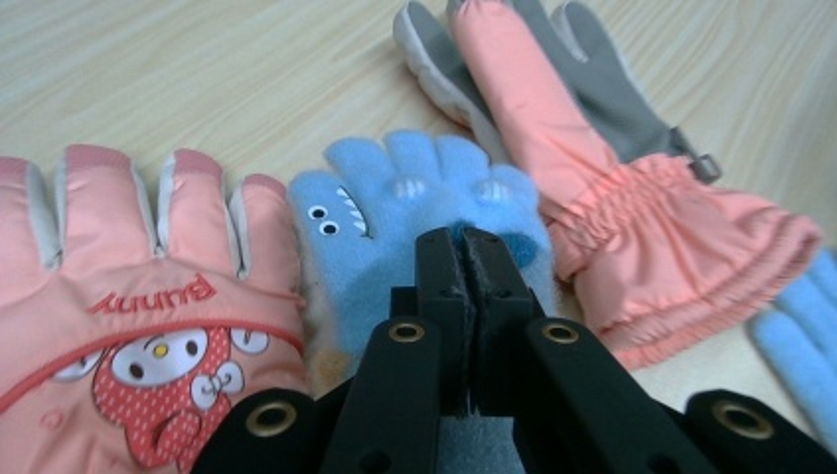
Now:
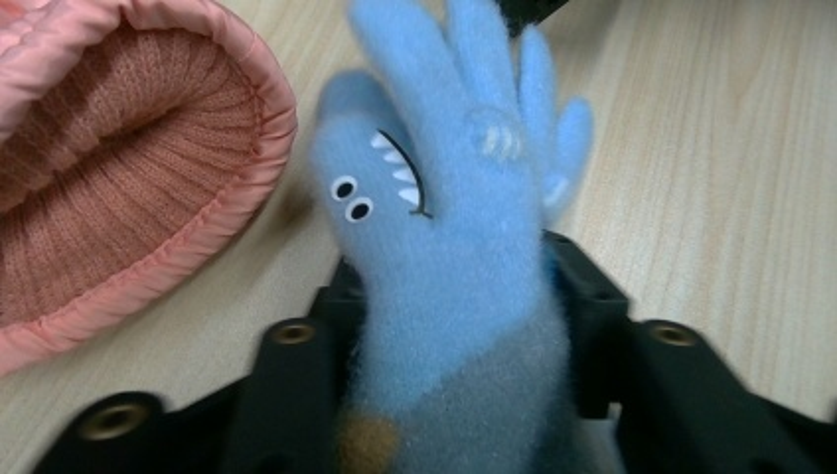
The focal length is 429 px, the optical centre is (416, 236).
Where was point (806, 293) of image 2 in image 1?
out of view
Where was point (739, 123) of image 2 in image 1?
out of view
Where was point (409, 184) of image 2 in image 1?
moved
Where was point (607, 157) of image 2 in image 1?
out of view
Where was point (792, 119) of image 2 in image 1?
out of view
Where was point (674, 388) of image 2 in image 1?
on the gripper
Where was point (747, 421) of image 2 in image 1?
on the gripper
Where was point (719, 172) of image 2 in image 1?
out of view
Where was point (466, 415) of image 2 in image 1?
out of view
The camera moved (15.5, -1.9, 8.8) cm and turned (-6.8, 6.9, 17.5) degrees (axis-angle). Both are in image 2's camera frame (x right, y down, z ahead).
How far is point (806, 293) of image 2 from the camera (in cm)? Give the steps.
In image 1: out of view, so can't triangulate
Depth by eye ≈ 12.2 cm
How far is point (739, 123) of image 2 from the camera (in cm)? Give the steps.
In image 1: out of view, so can't triangulate
Depth by eye ≈ 14.3 cm
